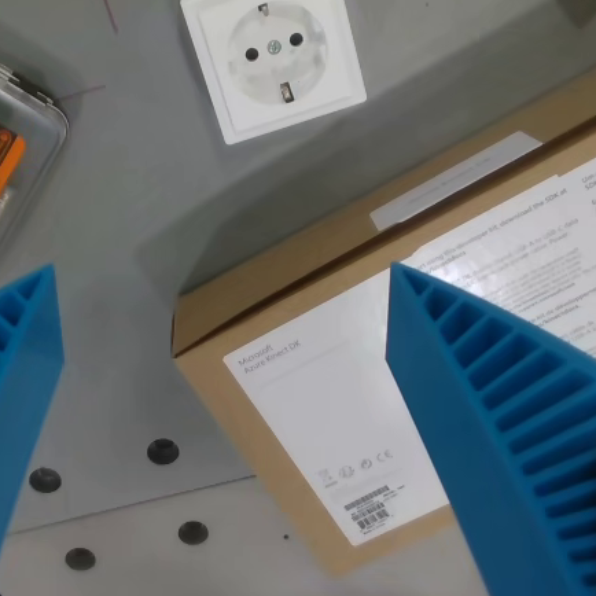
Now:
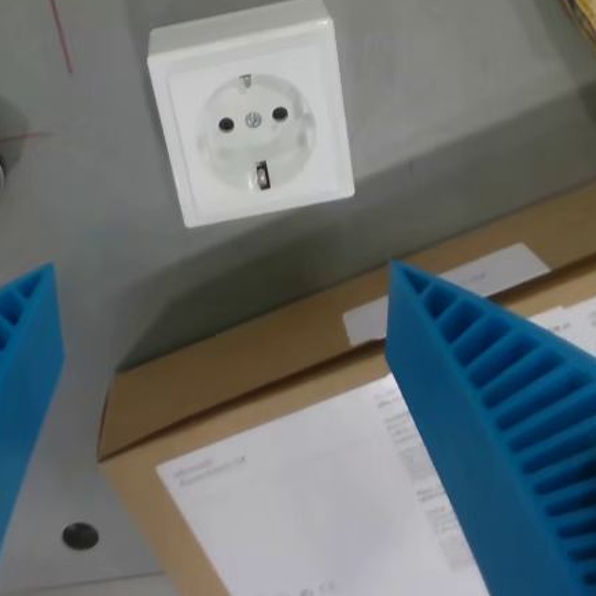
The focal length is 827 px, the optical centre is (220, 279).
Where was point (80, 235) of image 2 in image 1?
[137, 174]
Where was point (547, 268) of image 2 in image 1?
[540, 143]
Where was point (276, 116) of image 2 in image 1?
[293, 42]
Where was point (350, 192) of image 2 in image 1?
[363, 98]
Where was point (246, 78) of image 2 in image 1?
[263, 7]
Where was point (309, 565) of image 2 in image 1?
[364, 437]
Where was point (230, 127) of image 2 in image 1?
[255, 56]
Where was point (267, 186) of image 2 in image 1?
[291, 99]
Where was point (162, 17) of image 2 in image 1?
out of view
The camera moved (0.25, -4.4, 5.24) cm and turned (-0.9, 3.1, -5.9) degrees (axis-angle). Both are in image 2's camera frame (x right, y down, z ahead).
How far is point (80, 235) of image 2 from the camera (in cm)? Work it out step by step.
Match in image 1: (137, 174)
Lens distortion: small
Without the rotation = (137, 174) rotated by (0.9, -3.1, 5.9) degrees = (103, 150)
Shift in y = 150 - 235 = -85 px
Pixels from centre = 150 - 279 = -129 px
Depth = (focal length * move down - pixels from centre * move ahead) / shift = (827 * (-4.4) - (-129) * 5.24) / (-85) = (-3638.8 - (-675.96)) / (-85) = -2962.84 / (-85) = 34.9 cm
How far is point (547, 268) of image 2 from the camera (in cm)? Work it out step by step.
Match in image 1: (540, 143)
Lens distortion: small
Without the rotation = (540, 143) rotated by (0.9, -3.1, 5.9) degrees = (503, 163)
Shift in y = 163 - 268 = -105 px
Pixels from centre = 163 - 279 = -116 px
Depth = (focal length * move down - pixels from centre * move ahead) / shift = (827 * (-4.4) - (-116) * 5.24) / (-105) = (-3638.8 - (-607.84)) / (-105) = -3030.96 / (-105) = 28.9 cm
